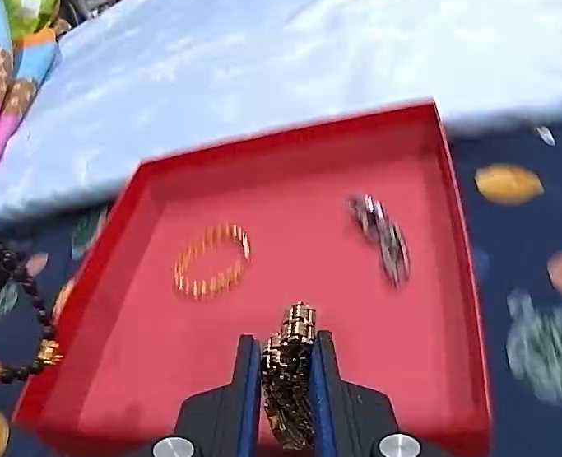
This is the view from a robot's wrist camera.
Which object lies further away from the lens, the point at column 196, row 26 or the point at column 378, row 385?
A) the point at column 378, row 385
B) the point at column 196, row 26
B
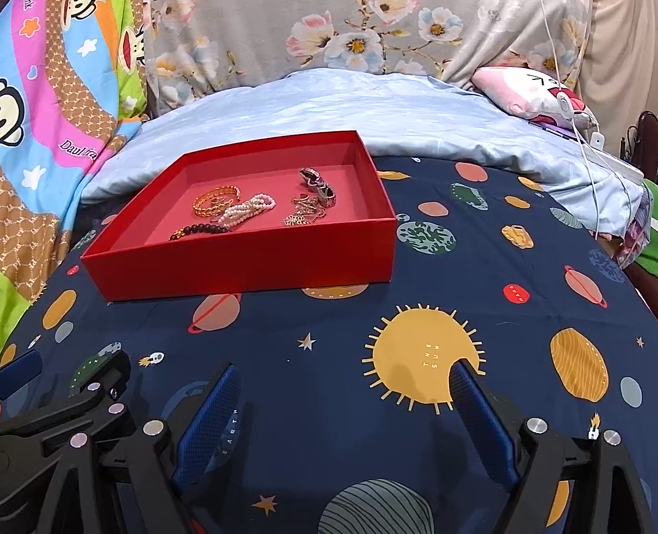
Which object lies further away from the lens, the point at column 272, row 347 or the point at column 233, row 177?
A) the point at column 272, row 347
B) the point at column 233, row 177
B
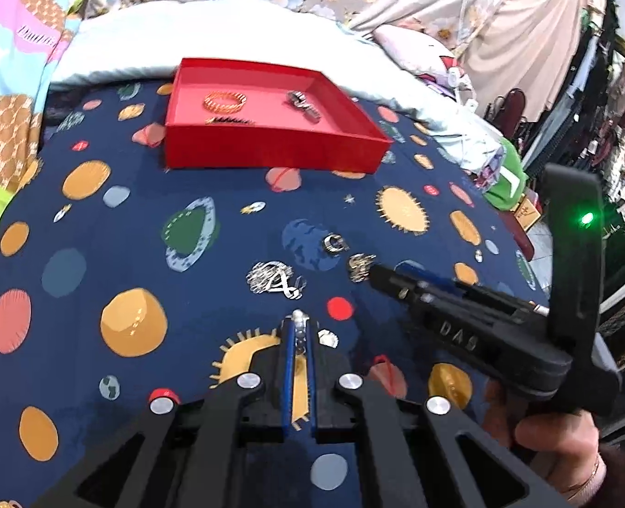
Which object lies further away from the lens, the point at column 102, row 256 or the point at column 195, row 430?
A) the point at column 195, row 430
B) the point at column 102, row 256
B
